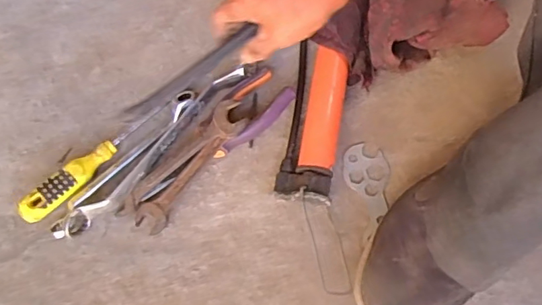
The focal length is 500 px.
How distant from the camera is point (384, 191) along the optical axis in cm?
48.9

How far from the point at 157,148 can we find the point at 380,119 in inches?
8.92

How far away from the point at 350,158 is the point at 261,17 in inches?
6.52

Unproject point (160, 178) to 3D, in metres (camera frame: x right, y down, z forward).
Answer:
(-0.108, 0.025, 0.490)

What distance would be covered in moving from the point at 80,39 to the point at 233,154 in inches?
8.74

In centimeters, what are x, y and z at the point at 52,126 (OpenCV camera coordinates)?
(-22.8, -2.7, 52.6)

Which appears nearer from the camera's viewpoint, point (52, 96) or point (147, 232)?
point (147, 232)

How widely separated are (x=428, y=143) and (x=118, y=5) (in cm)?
37.3

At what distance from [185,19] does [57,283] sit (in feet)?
1.009

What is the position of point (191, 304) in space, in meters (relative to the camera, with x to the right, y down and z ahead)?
(-0.074, 0.141, 0.466)

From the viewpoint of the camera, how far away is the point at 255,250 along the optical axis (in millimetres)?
482

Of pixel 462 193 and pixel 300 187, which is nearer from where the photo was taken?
pixel 462 193

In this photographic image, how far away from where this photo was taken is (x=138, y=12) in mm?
571

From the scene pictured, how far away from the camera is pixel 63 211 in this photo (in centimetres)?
49.6

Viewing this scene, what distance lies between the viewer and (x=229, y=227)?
19.27 inches

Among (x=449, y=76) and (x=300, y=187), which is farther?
(x=449, y=76)

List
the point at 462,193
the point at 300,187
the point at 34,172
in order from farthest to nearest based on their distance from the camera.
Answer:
the point at 34,172, the point at 300,187, the point at 462,193

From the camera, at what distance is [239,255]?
0.480 metres

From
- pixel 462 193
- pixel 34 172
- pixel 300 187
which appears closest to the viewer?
pixel 462 193

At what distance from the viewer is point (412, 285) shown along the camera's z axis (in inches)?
16.55

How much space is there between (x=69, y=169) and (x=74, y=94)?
0.327 ft

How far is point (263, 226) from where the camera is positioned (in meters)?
0.489

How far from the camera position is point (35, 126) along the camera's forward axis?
526 millimetres
